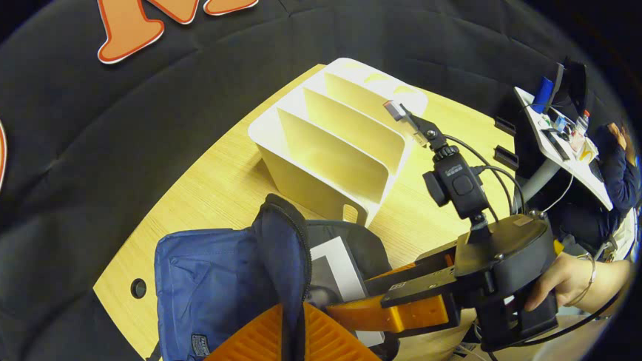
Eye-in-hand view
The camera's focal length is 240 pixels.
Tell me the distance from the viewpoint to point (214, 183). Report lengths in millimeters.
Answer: Approx. 529 millimeters
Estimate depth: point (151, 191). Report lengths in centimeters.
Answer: Approx. 46.2 centimeters
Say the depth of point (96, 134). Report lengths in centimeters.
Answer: Approx. 26.4 centimeters
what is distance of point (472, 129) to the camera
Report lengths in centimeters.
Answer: Approx. 58.5 centimeters
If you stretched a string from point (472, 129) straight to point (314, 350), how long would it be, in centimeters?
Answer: Approx. 73.0 centimeters
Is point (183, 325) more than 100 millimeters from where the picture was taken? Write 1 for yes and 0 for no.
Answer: 1
